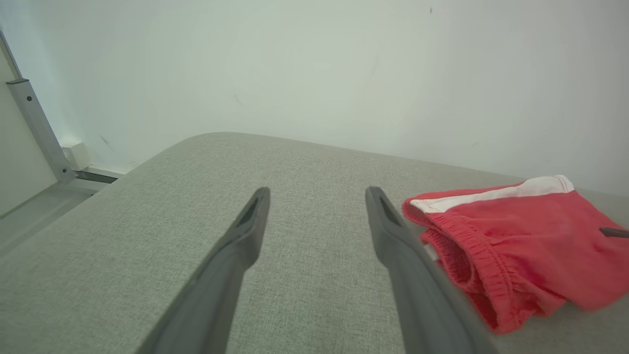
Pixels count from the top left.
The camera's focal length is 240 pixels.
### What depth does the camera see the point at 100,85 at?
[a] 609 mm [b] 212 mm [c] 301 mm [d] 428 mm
a

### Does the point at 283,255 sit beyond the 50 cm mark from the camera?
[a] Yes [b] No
b

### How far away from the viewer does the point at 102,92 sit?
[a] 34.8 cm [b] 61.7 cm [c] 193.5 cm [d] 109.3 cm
b

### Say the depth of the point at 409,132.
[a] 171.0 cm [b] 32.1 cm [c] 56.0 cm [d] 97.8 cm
c

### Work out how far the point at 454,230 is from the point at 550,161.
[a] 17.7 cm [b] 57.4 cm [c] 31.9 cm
b

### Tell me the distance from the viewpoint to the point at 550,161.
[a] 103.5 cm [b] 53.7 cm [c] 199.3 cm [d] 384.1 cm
b

